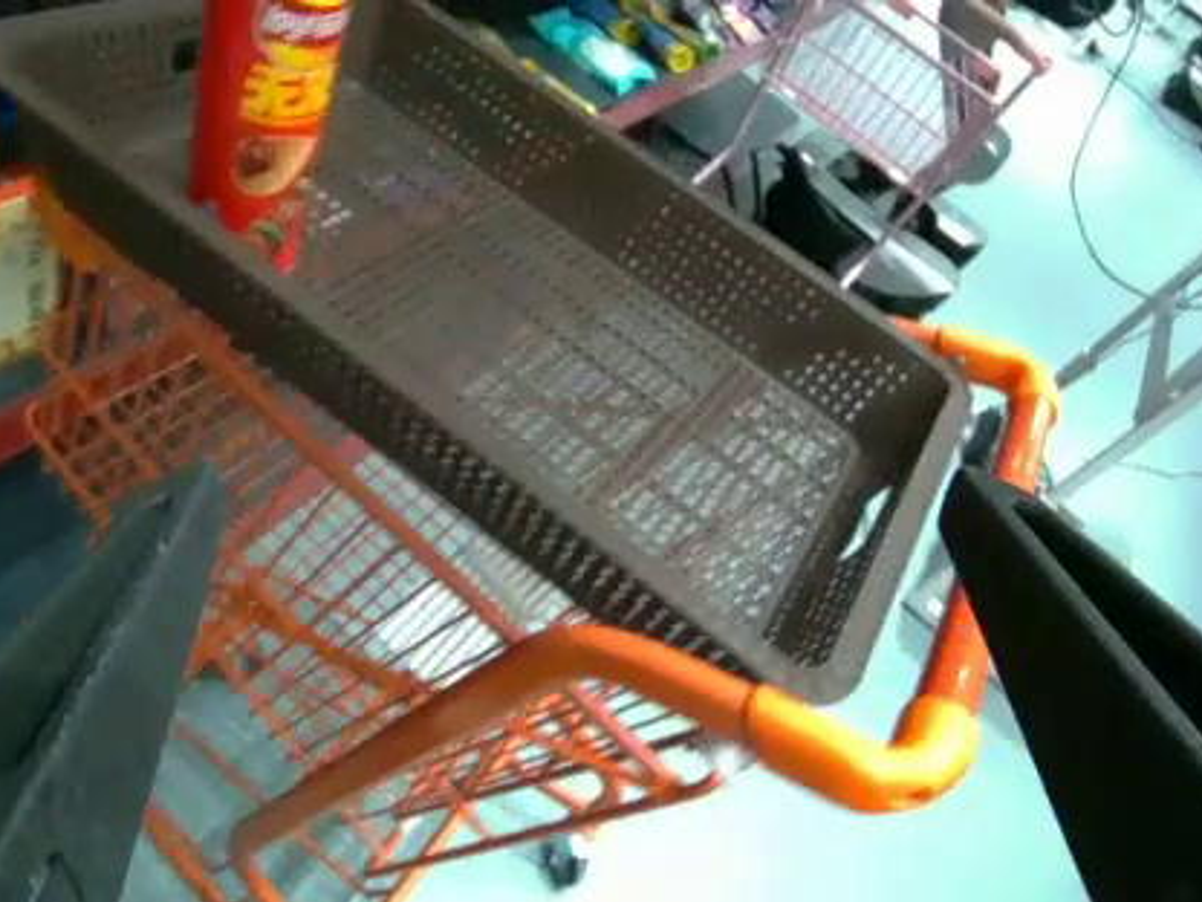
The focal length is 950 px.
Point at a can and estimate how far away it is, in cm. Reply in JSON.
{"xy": [267, 117], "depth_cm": 47.5}
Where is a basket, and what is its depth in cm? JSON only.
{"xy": [585, 377], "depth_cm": 61.6}
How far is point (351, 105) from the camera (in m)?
0.703
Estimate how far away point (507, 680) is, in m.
0.461
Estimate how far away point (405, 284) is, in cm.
61.2
